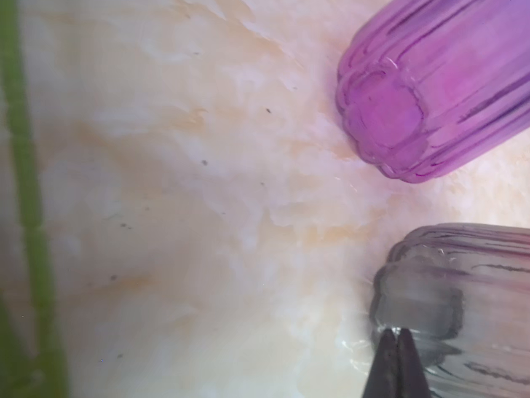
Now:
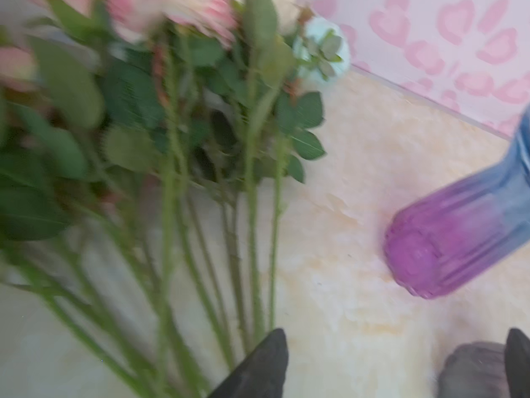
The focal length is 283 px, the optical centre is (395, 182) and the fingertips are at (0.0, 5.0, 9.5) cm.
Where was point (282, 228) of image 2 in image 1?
[87, 37]
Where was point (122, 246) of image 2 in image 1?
out of view
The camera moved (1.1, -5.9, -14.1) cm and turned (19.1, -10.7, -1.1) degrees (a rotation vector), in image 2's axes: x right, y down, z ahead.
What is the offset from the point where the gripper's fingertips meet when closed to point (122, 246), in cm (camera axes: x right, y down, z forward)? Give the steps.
In image 1: out of view, so can't triangulate
Depth ≈ 21.4 cm
Right of the camera ≈ -20.7 cm
Down from the camera ≈ 4.5 cm
Offset = (right, down, depth) - fingertips = (-20.7, 4.5, 21.4) - (0.0, 5.0, 9.5) = (-20.7, -0.5, 11.9) cm
Between the fingers? no
